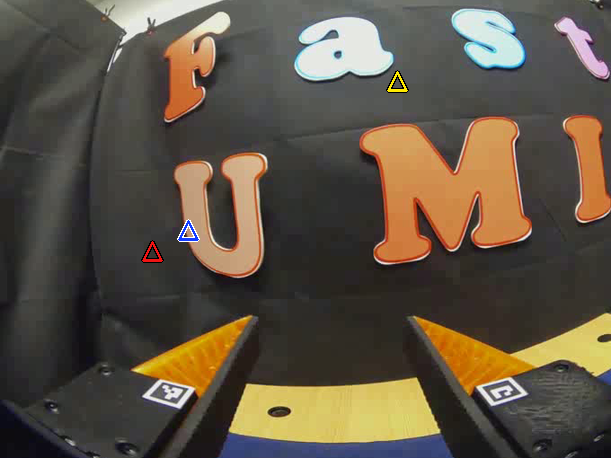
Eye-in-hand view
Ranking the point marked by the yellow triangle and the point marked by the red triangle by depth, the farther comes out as the point marked by the red triangle.
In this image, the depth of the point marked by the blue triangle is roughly 71.6 centimeters.
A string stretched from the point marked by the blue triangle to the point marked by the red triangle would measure 14.0 centimeters.
